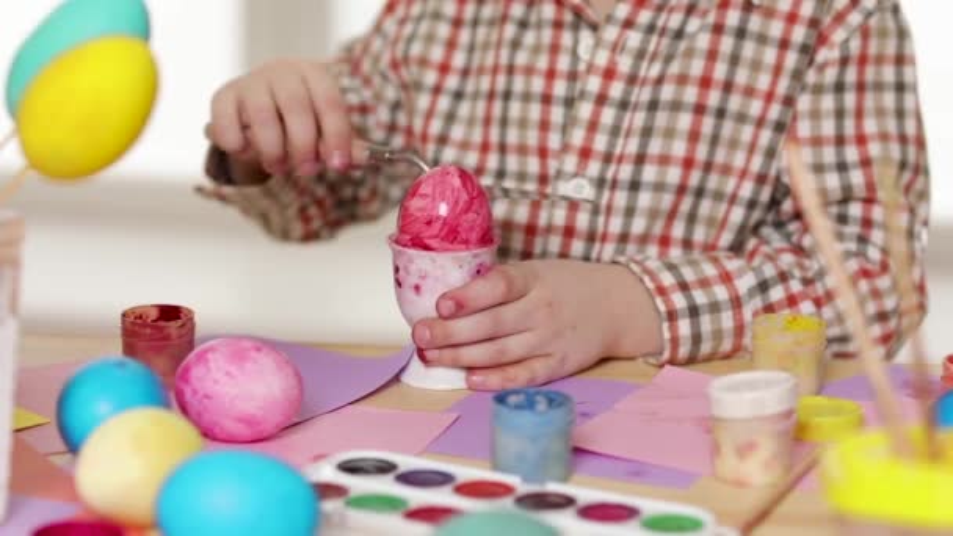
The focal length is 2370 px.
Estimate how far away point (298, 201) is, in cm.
148.9
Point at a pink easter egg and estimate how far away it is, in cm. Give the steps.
Position in the image: (239, 389)
Endpoints: (176, 383), (303, 395)
Span in pixels = √((303 − 176)² + (395 − 383)²) = 128 px
Physical span ≈ 5.5 cm
Distance = focal length × physical span / span in pixels = 2370 × 5.5 / 128 = 101.8 cm
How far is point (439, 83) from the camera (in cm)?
146.4
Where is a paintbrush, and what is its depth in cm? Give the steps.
Position in the image: (848, 298)
Endpoints: (789, 144), (908, 455)
Span in pixels = √((908 − 789)² + (455 − 144)²) = 333 px
Physical span ≈ 11.8 cm
Distance = focal length × physical span / span in pixels = 2370 × 11.8 / 333 = 84.0 cm
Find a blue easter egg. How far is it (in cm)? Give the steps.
Position in the image: (105, 395)
Endpoints: (57, 420), (152, 372)
Span in pixels = √((152 − 57)² + (420 − 372)²) = 106 px
Physical span ≈ 4.4 cm
Distance = focal length × physical span / span in pixels = 2370 × 4.4 / 106 = 98.4 cm
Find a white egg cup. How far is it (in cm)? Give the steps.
Position in the image: (423, 300)
Endpoints: (425, 387), (438, 251)
Span in pixels = √((438 − 425)² + (387 − 251)²) = 137 px
Physical span ≈ 6.4 cm
Distance = focal length × physical span / span in pixels = 2370 × 6.4 / 137 = 110.7 cm
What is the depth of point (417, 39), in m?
1.483
